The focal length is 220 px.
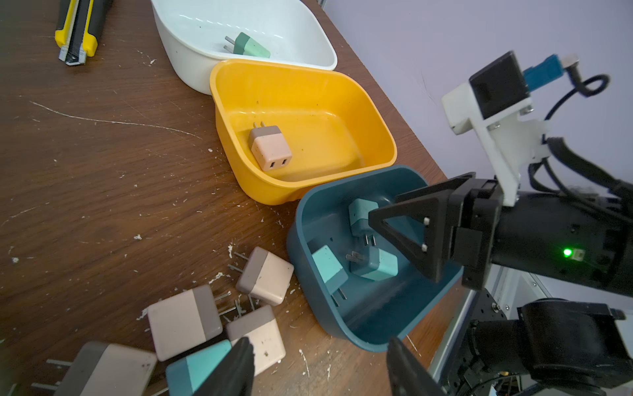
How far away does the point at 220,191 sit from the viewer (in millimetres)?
255

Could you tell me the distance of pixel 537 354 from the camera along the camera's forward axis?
24.8 cm

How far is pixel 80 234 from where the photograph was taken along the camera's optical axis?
0.611 feet

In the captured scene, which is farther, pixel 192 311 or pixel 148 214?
pixel 148 214

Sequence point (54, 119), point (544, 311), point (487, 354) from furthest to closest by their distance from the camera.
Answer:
point (487, 354) → point (544, 311) → point (54, 119)

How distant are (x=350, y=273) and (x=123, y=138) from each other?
0.291 metres

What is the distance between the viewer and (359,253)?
273mm

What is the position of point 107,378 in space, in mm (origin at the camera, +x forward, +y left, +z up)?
(145, 137, -100)

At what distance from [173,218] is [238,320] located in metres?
0.116

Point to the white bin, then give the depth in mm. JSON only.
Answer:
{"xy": [192, 68], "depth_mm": 261}

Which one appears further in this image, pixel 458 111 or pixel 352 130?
pixel 352 130

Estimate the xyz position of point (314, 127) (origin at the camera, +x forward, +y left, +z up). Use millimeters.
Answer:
(367, 3, 135)

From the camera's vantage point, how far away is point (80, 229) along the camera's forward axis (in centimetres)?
18.8

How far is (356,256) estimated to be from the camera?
0.271 m

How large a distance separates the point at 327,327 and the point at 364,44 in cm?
63.5

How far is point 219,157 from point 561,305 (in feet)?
1.424

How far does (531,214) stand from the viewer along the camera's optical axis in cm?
15.2

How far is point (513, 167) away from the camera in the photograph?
0.497ft
